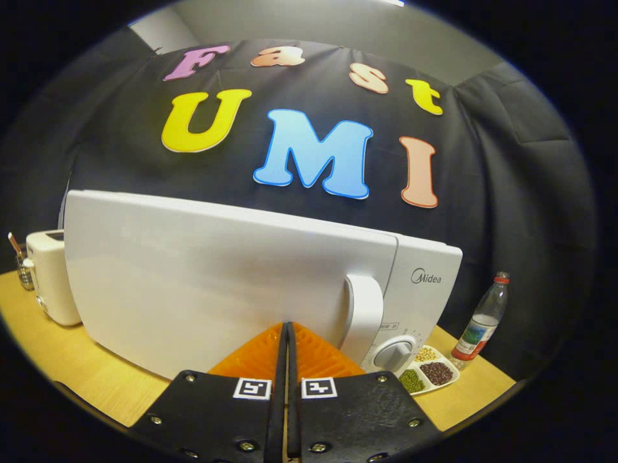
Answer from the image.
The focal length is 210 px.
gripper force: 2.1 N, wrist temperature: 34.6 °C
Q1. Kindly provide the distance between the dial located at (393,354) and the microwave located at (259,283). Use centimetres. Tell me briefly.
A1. Looks like 12.7 cm.

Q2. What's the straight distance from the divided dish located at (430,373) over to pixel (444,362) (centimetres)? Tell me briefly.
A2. They're about 4.8 cm apart.

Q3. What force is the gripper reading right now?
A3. The gripper force reads 2.1 N.

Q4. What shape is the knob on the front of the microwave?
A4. Round

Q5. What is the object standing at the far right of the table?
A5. A plastic bottle

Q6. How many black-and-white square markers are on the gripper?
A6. Two

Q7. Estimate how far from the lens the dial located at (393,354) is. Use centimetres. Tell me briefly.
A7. About 13.4 cm from the camera.

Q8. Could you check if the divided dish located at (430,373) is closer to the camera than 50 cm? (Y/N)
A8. Y

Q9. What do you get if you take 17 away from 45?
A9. 28

